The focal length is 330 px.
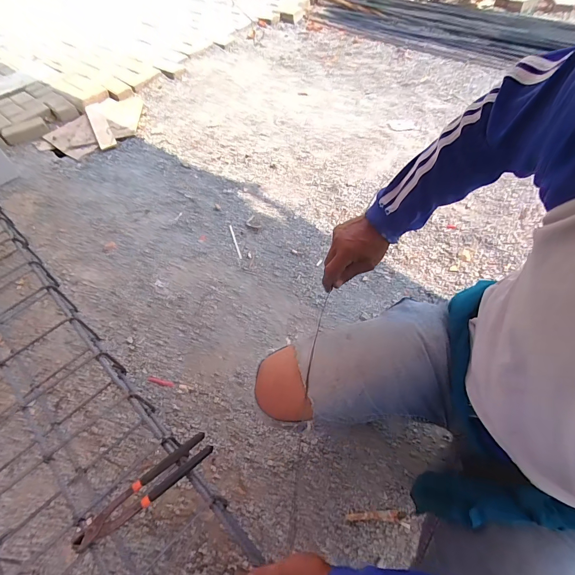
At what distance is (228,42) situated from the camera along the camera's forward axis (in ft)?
6.831

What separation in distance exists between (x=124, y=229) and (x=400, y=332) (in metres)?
1.174

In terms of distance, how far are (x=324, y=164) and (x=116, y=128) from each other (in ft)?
3.509

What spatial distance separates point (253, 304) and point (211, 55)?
1.775 m

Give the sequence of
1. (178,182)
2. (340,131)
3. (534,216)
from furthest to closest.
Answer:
(340,131)
(178,182)
(534,216)

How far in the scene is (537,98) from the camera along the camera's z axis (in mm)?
277

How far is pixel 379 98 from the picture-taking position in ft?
5.732

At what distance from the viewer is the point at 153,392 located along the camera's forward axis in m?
0.901

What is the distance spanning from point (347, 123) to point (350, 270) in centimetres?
138.3

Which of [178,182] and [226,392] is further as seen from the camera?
[178,182]

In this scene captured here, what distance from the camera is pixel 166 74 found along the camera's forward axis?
194.2 cm

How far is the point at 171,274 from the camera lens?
1144 millimetres

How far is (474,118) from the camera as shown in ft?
1.263

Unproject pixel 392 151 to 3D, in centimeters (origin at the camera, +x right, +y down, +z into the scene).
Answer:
(46.6, -60.2, 147.6)

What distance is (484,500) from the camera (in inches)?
16.63

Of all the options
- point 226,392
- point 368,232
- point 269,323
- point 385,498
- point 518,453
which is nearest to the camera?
point 518,453

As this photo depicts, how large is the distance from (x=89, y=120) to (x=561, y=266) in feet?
6.910

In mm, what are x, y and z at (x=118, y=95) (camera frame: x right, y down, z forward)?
(-940, -1065, 1848)

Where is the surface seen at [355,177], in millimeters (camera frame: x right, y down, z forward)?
(282, -456, 1375)

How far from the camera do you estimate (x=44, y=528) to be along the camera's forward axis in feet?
2.450

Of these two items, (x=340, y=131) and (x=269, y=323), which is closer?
(x=269, y=323)

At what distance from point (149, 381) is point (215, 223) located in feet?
2.038
